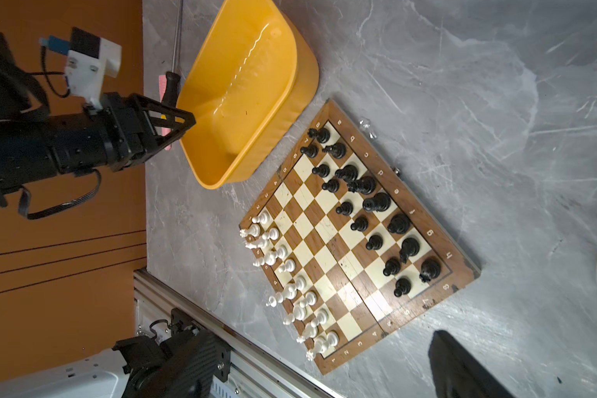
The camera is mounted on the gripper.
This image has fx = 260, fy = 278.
the board at x=341, y=269 lateral side relative to the gripper: right
the yellow tray at x=251, y=81 lateral side relative to the gripper: left
approach-axis distance from the fingertips to the yellow tray at x=251, y=81 (cm): 37.5
Tool tip up/down in camera frame to the yellow tray at x=251, y=81: up
